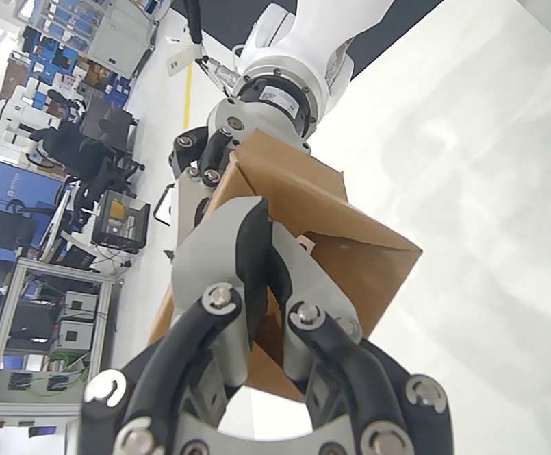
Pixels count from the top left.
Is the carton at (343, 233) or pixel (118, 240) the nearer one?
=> carton at (343, 233)
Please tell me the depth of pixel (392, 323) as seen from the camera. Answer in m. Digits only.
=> 0.42
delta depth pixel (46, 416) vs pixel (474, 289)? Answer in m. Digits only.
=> 1.97
